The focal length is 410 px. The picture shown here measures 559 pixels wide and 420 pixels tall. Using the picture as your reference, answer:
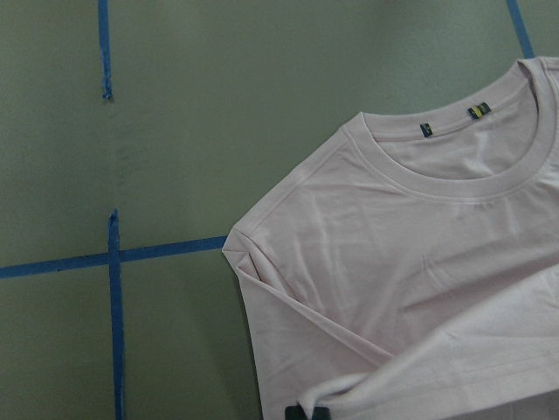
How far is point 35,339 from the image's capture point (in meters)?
0.34

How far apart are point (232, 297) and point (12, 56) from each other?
1.050ft

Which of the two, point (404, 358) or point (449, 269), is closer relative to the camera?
point (404, 358)

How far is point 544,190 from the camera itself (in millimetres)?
347

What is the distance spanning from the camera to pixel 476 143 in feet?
1.18

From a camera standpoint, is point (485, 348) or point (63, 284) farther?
point (63, 284)

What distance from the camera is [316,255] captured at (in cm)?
34.1

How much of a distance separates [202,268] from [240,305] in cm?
4.6

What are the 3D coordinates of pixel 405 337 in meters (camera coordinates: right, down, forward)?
(0.100, 0.100, 0.325)

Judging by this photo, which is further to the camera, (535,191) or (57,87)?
(57,87)

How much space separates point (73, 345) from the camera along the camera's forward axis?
0.34 meters

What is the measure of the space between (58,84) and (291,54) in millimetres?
223

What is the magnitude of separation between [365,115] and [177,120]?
17.1 cm

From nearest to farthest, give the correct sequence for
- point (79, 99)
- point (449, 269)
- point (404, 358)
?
point (404, 358) < point (449, 269) < point (79, 99)

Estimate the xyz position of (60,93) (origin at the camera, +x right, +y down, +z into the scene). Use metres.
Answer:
(-0.208, -0.113, 0.385)

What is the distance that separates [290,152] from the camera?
1.190 feet

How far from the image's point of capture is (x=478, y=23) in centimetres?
38.5

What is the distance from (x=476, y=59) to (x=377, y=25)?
97 mm

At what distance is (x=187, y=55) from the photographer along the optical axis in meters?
0.39

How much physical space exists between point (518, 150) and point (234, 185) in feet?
0.82

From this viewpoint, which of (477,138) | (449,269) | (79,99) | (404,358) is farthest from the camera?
(79,99)

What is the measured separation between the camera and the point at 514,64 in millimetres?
373

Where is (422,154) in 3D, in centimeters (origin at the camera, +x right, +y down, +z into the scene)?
(12.5, -5.1, 35.8)
